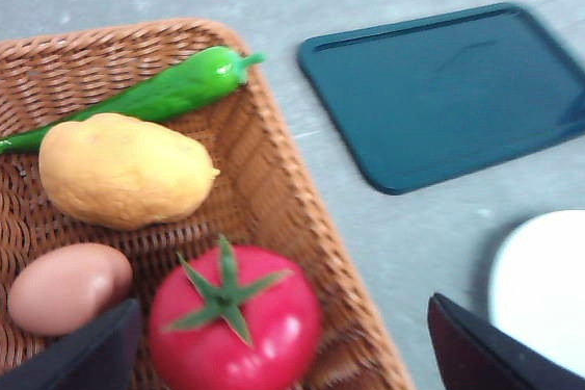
Q1. If a pointer landed on the green pepper at (212, 73) when it was meant for the yellow lemon-shaped fruit at (117, 172), which direction would correct it, left or right?
A1. Left.

Q2. Hauling the green pepper at (212, 73) over to the yellow lemon-shaped fruit at (117, 172), which side of the green pepper at (212, 73) is the leading side, right or left?
A2. Left.

